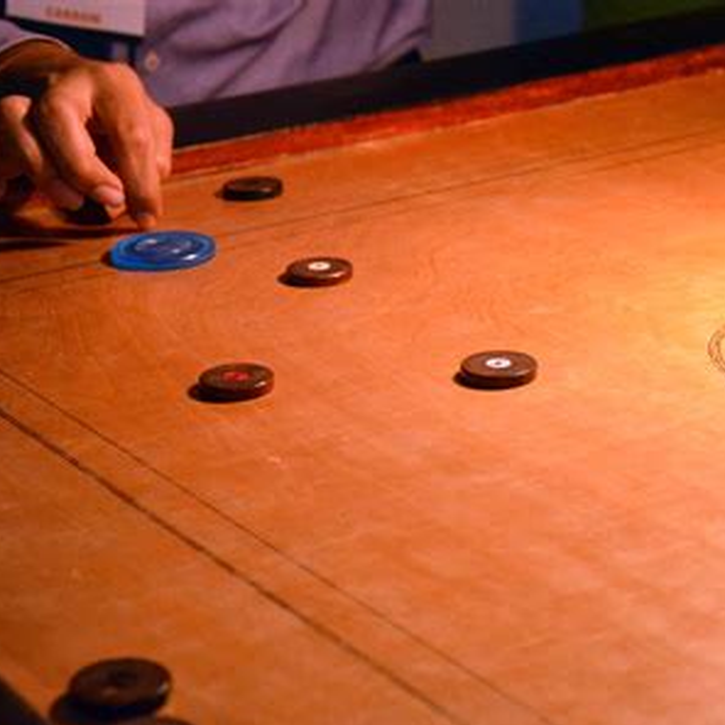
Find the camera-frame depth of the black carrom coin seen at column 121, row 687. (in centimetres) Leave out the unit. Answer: 98
